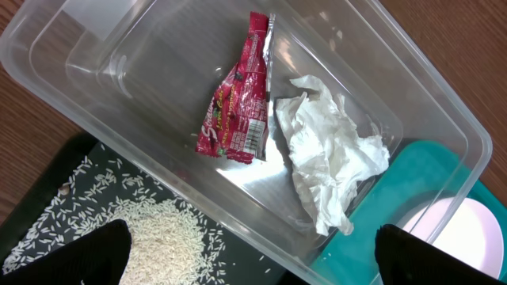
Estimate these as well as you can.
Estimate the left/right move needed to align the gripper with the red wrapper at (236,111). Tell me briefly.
Should be 1.8 centimetres left.
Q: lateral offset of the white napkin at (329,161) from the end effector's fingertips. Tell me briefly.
About 7.4 centimetres right.
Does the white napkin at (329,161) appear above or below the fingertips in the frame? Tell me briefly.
The white napkin at (329,161) appears above the fingertips in the frame.
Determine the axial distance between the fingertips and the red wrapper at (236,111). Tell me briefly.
Roughly 16.6 centimetres.
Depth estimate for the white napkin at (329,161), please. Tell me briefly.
Around 25.8 centimetres.
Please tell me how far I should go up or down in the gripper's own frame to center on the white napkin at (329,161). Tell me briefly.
Go 5.8 centimetres down.
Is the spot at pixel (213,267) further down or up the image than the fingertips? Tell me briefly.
In the image, the spot at pixel (213,267) appears further down.
